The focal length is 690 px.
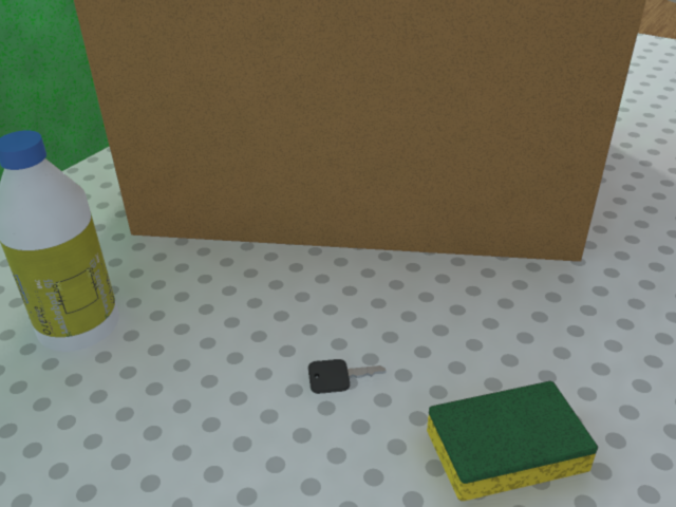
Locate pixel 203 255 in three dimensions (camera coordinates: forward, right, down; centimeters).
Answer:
(60.9, -12.0, 0.1)

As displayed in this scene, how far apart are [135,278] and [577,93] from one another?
1.243 feet

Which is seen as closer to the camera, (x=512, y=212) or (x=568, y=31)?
(x=568, y=31)

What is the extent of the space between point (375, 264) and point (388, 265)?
0.011m

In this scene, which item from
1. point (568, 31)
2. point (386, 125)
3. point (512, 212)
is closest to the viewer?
point (568, 31)

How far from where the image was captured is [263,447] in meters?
0.445

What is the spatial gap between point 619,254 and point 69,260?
0.445 meters

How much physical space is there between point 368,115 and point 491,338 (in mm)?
193

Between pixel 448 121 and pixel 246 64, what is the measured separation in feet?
0.521

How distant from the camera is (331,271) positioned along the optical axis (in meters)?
0.587

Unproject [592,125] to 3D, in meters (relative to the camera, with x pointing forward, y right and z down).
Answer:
(0.518, 0.186, -0.094)

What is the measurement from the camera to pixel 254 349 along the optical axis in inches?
20.30

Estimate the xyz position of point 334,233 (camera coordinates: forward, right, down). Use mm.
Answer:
(606, -3, -17)

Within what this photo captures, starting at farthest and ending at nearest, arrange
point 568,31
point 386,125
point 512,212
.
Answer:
point 512,212
point 386,125
point 568,31

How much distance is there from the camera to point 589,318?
538mm

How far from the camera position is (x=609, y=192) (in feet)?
2.220

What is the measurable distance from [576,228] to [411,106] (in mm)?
173

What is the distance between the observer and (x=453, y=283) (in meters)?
0.573

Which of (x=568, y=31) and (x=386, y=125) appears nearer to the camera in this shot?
(x=568, y=31)

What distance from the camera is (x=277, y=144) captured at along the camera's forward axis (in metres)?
0.559

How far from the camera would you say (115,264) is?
0.600 meters

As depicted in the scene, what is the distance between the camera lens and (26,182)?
1.459 feet

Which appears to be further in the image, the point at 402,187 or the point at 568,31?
the point at 402,187
